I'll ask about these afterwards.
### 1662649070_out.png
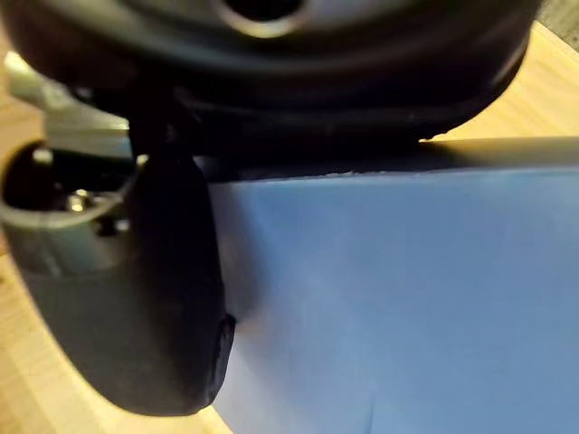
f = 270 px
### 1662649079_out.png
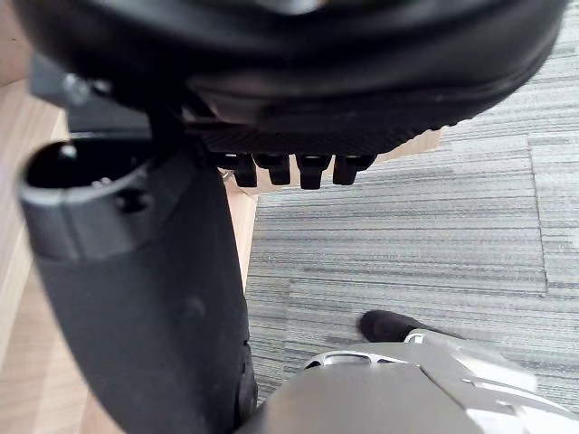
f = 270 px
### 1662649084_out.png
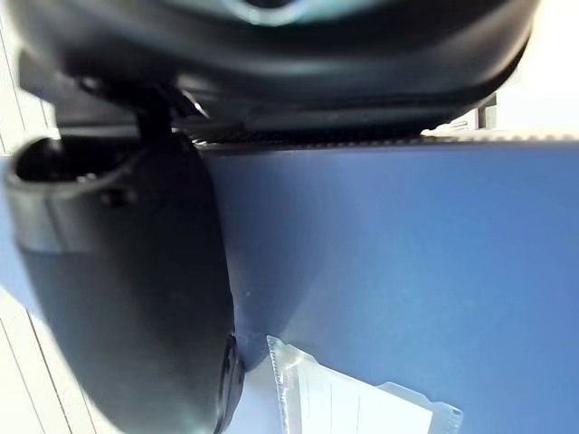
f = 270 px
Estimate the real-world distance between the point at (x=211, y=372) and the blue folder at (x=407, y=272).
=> 6 centimetres
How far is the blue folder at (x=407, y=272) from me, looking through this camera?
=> 7 centimetres
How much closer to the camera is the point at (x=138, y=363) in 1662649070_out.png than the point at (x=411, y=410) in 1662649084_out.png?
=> 2 centimetres
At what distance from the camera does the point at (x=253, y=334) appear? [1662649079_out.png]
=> 65 centimetres
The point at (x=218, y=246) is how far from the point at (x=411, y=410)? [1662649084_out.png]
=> 8 centimetres
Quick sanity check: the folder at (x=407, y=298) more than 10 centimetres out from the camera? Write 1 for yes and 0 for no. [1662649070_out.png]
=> 0
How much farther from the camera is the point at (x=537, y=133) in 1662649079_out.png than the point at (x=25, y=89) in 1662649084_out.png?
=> 51 centimetres
